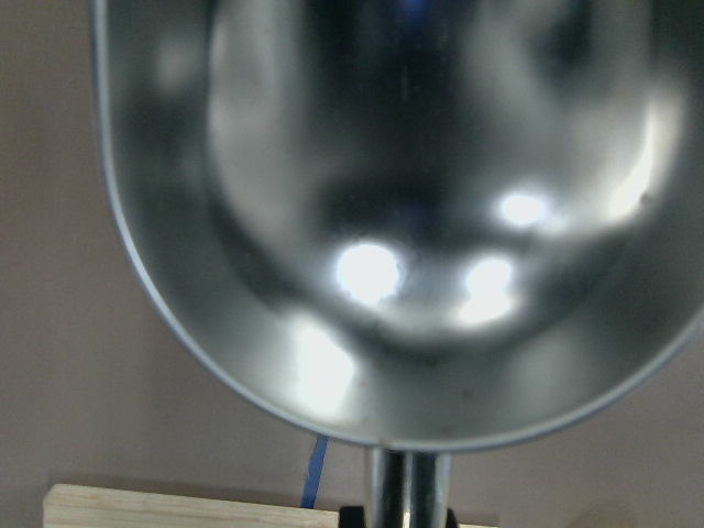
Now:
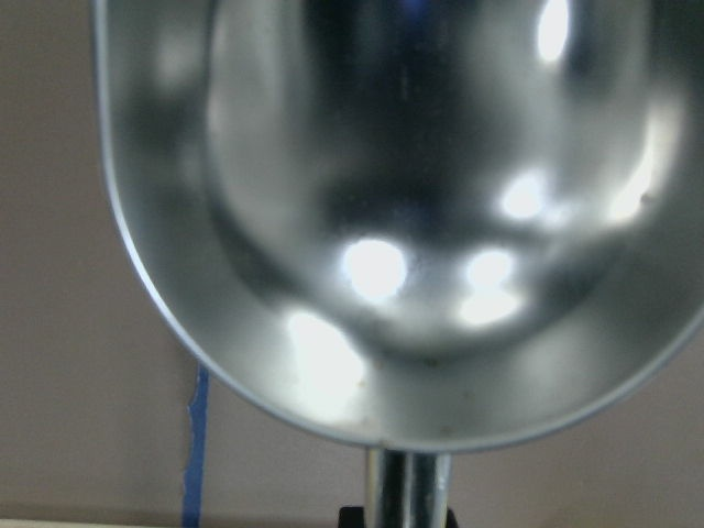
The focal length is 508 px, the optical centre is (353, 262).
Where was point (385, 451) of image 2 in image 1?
on the gripper
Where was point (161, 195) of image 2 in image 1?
moved
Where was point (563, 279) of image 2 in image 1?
moved
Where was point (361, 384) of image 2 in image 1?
moved
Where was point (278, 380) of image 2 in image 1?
moved
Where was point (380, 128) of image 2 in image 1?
moved
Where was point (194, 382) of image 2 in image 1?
hidden
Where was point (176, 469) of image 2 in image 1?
[303, 458]
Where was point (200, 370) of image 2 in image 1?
hidden
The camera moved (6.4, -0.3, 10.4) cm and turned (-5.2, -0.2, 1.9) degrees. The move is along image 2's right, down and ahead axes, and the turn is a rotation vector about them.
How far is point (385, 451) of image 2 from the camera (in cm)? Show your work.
Same point in image 1: it moves with the camera, so can't triangulate
Depth ≈ 9.8 cm
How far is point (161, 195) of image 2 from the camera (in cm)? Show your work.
Same point in image 1: it moved, so can't triangulate
Depth ≈ 10.9 cm
